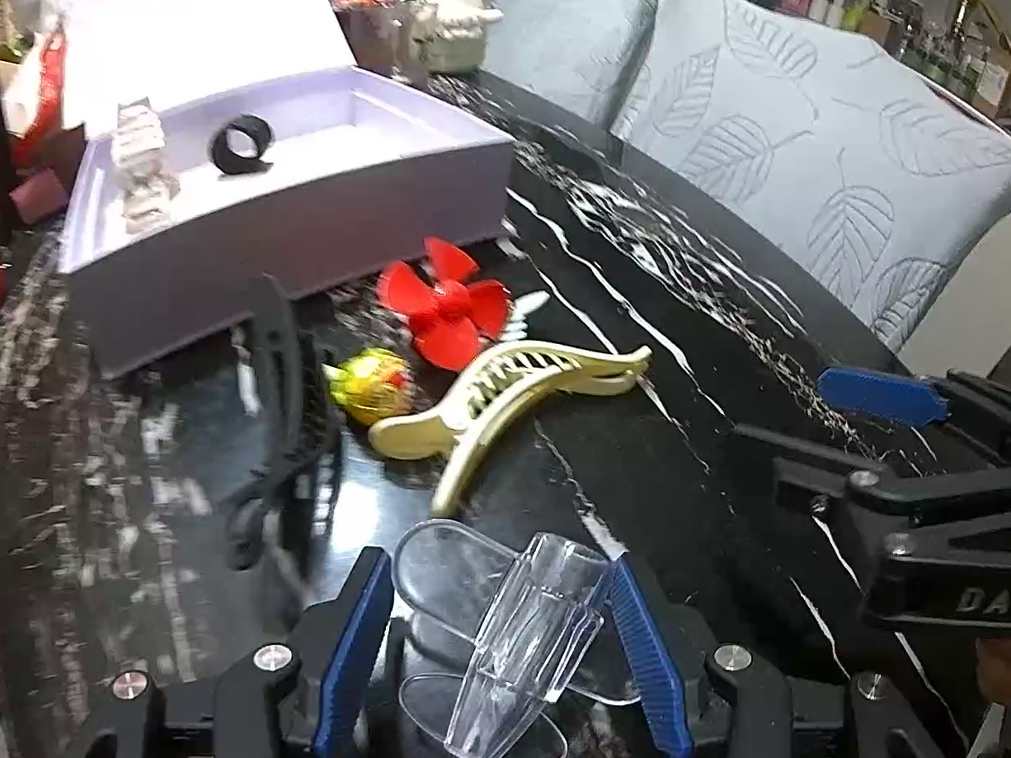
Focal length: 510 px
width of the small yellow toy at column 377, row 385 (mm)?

roughly 29 millimeters

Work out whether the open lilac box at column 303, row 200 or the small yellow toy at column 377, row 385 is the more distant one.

the open lilac box

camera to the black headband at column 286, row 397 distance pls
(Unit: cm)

roughly 15.7 centimeters

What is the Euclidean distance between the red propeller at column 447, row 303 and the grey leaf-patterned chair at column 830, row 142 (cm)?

roughly 45.3 centimeters

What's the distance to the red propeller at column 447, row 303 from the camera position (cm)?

roughly 18.4 centimeters

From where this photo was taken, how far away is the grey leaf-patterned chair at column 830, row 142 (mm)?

roughly 358 millimeters

